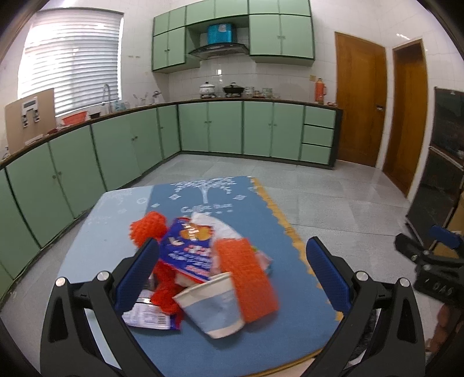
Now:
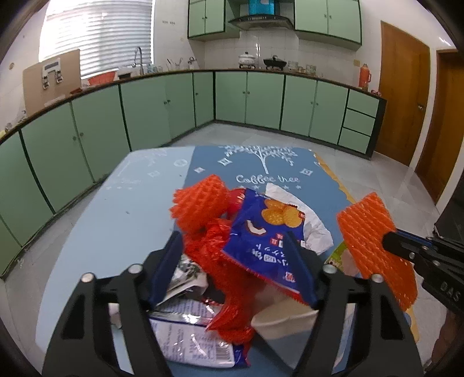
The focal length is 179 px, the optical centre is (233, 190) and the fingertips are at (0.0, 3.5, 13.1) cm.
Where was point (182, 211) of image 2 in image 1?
[135, 235]
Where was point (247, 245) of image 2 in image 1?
[168, 251]
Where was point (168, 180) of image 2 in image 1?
[133, 215]
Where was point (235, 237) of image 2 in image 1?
[161, 247]
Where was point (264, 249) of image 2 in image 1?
[178, 253]
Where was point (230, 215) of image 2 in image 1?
[164, 235]
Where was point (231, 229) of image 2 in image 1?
[160, 243]
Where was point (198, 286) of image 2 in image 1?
[147, 280]
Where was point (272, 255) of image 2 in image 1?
[183, 257]
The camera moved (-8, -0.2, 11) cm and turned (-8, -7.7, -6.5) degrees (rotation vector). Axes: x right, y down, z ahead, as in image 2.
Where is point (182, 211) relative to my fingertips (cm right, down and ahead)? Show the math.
In image 1: (135, 235)
Lens distortion: too large to triangulate
Estimated depth ≈ 17.9 cm
Right of the camera ≈ -5.3 cm
Down from the camera ≈ 2.2 cm
From the fingertips = (right, down, depth) - fingertips = (-5.3, 2.2, 17.9) - (0.0, 3.5, 13.1) = (-5.3, -1.3, 4.8) cm
Between the fingers? no
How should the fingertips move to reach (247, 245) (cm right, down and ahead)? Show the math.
In image 1: (168, 251)
Lens distortion: too large to triangulate
Estimated depth ≈ 14.5 cm
Right of the camera ≈ 1.2 cm
Down from the camera ≈ 4.6 cm
From the fingertips = (right, down, depth) - fingertips = (1.2, 4.6, 14.5) - (0.0, 3.5, 13.1) = (1.2, 1.1, 1.4) cm
Between the fingers? maybe
